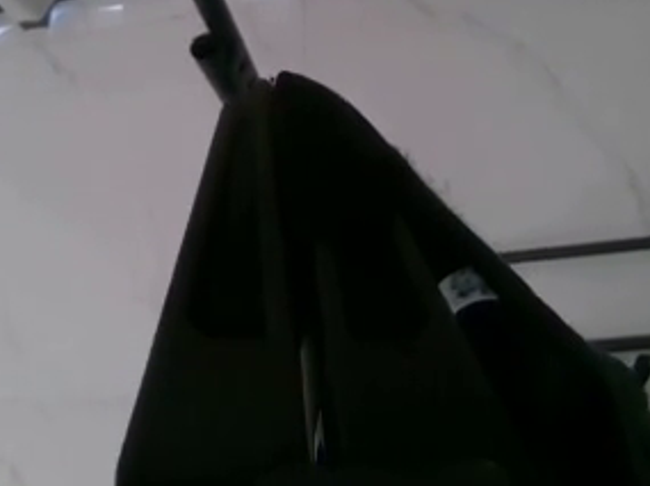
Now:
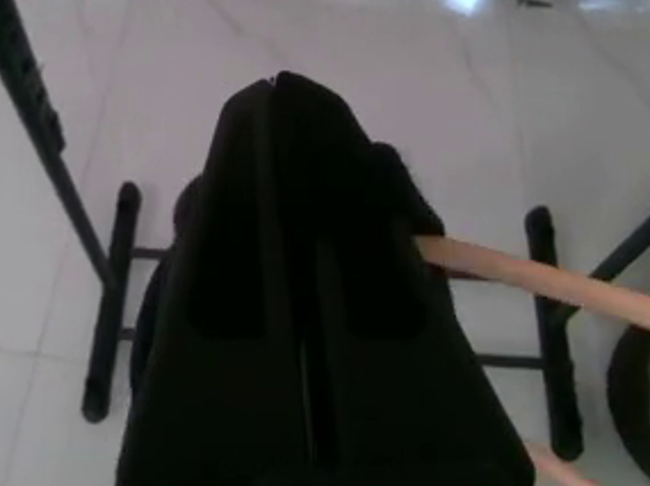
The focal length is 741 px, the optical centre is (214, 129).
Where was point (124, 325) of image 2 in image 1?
hidden
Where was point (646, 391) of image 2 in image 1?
out of view
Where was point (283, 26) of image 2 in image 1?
out of view
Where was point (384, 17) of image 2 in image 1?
out of view
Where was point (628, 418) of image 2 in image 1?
out of view
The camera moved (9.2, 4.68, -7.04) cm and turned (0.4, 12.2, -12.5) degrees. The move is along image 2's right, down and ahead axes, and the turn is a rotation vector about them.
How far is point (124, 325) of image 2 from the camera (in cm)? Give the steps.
Match in image 1: hidden, so can't triangulate
Depth ≈ 119.9 cm
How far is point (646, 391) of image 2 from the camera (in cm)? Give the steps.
Match in image 1: out of view, so can't triangulate
Depth ≈ 99.0 cm
